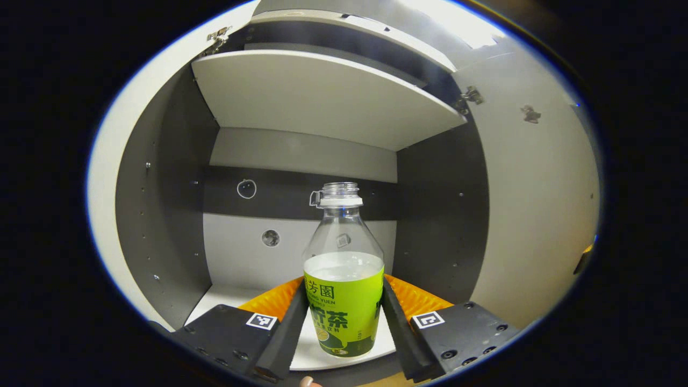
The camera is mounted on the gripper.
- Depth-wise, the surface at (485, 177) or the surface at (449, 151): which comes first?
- The surface at (485, 177).
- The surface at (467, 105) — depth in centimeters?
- 24.2 cm.
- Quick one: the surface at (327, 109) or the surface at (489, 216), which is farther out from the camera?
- The surface at (327, 109).
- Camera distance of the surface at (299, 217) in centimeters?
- 37.1 cm.
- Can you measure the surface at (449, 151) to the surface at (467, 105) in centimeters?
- 13.1 cm.
